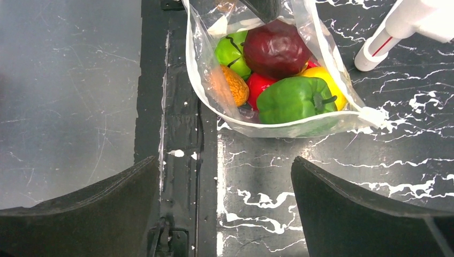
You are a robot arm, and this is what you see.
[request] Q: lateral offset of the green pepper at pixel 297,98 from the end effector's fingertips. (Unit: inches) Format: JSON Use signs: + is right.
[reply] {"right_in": 3.0}
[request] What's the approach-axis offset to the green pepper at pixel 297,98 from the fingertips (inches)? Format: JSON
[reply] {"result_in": 3.8}
